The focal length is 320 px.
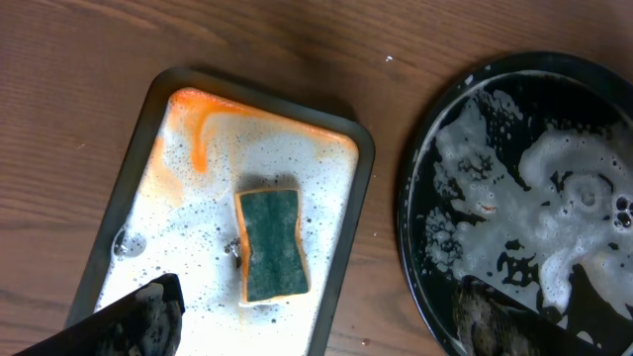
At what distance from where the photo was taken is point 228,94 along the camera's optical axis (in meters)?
0.28

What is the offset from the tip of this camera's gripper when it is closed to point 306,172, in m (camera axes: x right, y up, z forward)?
(-0.011, 0.039, 0.201)

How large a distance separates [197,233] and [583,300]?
39.4 centimetres

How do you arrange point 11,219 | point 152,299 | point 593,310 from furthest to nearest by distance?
point 593,310 > point 11,219 > point 152,299

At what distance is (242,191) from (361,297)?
14.7cm

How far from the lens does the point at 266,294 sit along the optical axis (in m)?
0.26

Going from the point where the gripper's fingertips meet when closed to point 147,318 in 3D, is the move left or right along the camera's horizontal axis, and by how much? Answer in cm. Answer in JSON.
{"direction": "left", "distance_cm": 4.1}

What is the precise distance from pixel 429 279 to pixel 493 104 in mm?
194

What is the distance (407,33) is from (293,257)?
0.26m

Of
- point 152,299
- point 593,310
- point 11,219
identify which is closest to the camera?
point 152,299

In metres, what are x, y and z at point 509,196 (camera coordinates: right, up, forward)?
(0.198, -0.018, 0.331)

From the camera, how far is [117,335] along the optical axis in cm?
6.7

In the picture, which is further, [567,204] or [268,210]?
[567,204]

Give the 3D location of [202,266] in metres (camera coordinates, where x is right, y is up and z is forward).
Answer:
(-0.098, -0.074, 0.270)

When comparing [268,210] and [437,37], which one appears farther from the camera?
[437,37]

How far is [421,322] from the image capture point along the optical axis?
31.0 centimetres

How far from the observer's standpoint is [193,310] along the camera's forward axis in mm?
266

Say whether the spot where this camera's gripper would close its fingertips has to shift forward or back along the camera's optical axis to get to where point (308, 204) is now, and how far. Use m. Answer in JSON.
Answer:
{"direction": "forward", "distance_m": 0.198}

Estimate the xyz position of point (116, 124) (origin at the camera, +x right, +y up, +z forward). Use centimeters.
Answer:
(-17.5, 4.7, 27.6)

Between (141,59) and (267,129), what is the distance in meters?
0.13

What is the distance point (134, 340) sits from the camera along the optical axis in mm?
75

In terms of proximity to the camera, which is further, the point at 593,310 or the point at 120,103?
the point at 593,310

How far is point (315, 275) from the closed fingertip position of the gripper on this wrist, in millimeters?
201

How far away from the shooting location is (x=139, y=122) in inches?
10.38

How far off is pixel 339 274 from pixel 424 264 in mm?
85

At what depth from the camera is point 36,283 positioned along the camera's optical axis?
25.5cm

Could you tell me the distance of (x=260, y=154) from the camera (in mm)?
289
